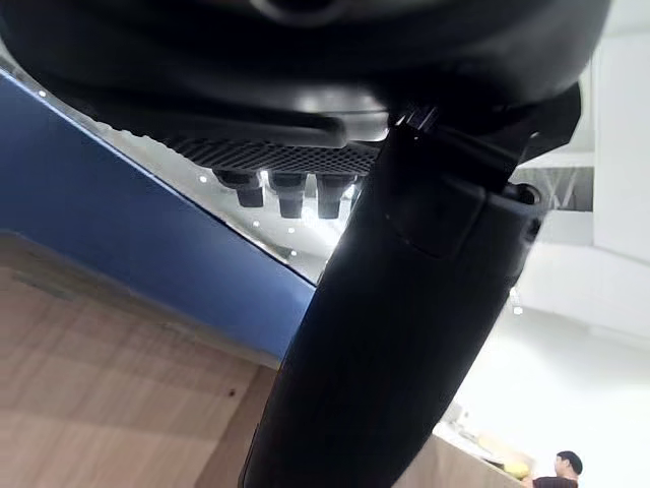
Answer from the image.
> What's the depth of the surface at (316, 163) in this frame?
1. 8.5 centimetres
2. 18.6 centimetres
1. 8.5 centimetres
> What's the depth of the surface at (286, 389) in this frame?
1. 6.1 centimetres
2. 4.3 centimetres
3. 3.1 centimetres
1. 6.1 centimetres
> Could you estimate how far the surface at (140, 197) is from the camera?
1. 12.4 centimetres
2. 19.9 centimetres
1. 12.4 centimetres
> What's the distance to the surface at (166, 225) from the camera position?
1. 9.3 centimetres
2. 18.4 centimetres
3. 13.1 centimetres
3. 13.1 centimetres
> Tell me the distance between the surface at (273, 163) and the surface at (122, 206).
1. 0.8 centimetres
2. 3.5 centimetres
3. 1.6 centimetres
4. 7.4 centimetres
4. 7.4 centimetres
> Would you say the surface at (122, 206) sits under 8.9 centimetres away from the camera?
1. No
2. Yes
1. No
